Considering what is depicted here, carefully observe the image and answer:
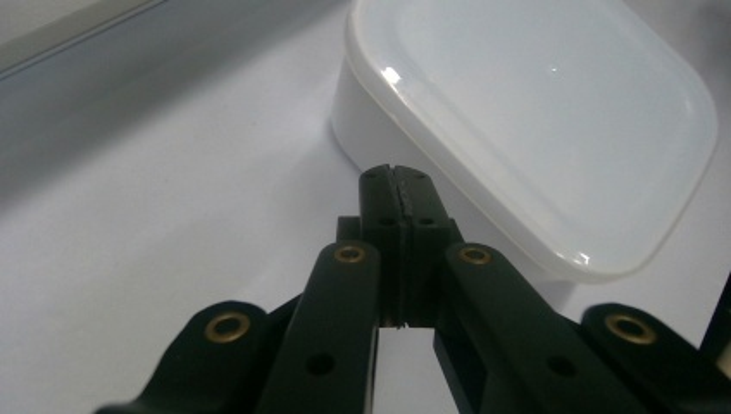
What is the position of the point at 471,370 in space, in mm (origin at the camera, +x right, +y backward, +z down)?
(20, -70, 30)

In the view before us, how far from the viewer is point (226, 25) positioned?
0.176 metres

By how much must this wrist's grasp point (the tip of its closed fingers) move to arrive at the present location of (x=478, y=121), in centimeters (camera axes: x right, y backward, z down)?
(3.0, -0.6, -2.1)

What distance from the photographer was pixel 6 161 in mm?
135

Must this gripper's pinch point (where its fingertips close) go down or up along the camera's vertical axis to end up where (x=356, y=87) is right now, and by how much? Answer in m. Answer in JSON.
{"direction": "up", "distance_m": 0.035}

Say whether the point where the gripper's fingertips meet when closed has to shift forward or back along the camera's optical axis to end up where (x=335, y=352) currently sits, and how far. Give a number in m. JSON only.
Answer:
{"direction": "back", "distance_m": 0.053}

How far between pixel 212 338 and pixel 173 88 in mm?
137

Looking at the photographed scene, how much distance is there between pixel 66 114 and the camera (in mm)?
145

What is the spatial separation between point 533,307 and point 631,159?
0.093m

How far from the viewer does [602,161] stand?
121mm

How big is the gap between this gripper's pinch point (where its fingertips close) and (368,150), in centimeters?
4.6

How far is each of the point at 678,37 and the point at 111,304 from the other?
1.228 feet

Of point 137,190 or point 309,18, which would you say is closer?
point 137,190

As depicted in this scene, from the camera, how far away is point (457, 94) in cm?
11.5

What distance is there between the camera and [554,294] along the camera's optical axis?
0.175 m

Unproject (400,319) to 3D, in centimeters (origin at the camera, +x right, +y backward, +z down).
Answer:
(0.8, -8.7, 2.6)

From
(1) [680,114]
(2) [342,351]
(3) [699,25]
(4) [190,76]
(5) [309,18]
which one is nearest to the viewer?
(2) [342,351]

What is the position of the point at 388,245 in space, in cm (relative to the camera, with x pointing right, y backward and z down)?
(0.5, -8.4, 0.9)

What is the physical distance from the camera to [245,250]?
0.480 feet

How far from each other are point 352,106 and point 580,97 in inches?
3.11

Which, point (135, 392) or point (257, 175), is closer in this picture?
point (135, 392)

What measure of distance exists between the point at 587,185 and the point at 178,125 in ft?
0.507

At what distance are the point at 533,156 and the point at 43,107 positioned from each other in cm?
18.0

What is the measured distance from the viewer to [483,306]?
0.063 metres

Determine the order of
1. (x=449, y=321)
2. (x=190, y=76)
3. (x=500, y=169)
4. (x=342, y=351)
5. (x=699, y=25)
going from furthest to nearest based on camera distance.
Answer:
(x=699, y=25) → (x=190, y=76) → (x=500, y=169) → (x=449, y=321) → (x=342, y=351)

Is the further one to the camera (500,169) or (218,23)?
(218,23)

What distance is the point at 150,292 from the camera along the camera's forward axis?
134mm
